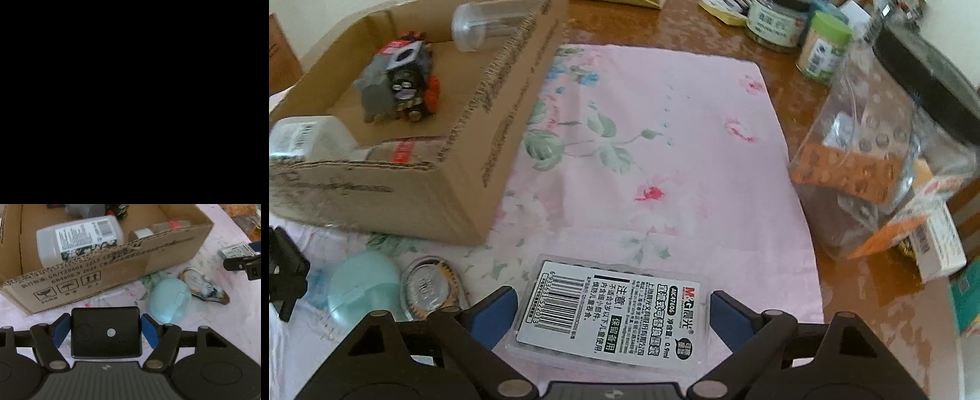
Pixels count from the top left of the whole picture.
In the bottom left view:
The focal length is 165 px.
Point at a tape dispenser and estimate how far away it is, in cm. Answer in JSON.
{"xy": [205, 287], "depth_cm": 19.6}
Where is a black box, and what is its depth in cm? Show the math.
Pixel: (106, 332)
Opposite edges: (71, 334), (141, 331)
Apparent span = √((141 - 71)² + (334 - 331)²) = 70 px
Real span ≈ 6.2 cm
Depth = focal length × real span / apparent span = 165 × 6.2 / 70 = 14.6 cm
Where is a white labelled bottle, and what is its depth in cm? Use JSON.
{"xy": [80, 239], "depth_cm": 14.5}
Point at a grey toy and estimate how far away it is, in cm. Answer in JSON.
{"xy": [84, 204], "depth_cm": 20.6}
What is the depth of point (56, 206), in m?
0.263
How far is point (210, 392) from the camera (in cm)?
3.7
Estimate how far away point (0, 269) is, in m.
0.133
